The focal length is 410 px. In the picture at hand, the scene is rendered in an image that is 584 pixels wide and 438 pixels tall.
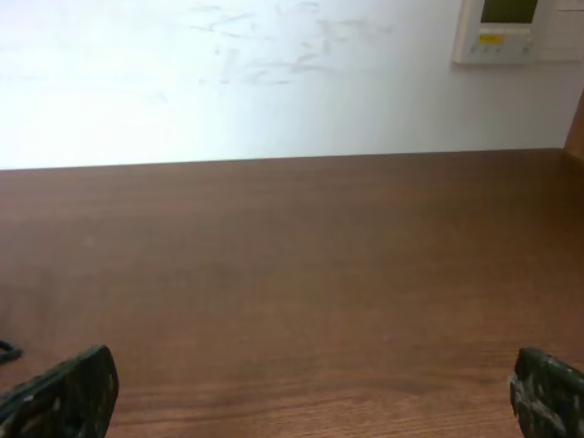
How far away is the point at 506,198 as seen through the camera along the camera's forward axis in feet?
1.755

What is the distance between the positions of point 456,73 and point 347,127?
0.186 meters

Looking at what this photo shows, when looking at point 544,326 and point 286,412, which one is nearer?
point 286,412

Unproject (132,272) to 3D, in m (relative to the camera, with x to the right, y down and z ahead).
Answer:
(-0.153, 0.052, 0.400)

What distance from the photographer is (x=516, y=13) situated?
56.5cm

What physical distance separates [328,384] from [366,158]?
0.422m

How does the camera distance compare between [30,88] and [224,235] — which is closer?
[224,235]

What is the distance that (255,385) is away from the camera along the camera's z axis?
0.290 metres

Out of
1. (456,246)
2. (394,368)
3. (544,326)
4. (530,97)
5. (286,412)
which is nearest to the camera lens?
(286,412)

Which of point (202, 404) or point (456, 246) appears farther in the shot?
point (456, 246)

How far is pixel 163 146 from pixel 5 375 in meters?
0.381

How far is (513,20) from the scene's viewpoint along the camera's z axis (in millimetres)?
570

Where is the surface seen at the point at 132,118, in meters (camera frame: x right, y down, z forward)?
(-0.224, -0.142, 0.585)

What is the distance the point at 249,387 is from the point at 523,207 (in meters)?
0.424

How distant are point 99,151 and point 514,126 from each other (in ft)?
2.172

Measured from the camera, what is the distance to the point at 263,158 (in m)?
0.641

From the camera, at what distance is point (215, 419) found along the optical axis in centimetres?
26.9

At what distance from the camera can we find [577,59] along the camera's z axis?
0.619 m

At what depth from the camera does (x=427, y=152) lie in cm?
67.3

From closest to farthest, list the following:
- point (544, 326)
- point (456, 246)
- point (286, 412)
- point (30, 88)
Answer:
point (286, 412) < point (544, 326) < point (456, 246) < point (30, 88)

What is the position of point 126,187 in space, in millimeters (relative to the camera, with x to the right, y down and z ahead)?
(-219, -42, 553)

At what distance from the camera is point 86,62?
0.538m

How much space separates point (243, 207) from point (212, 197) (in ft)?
0.159
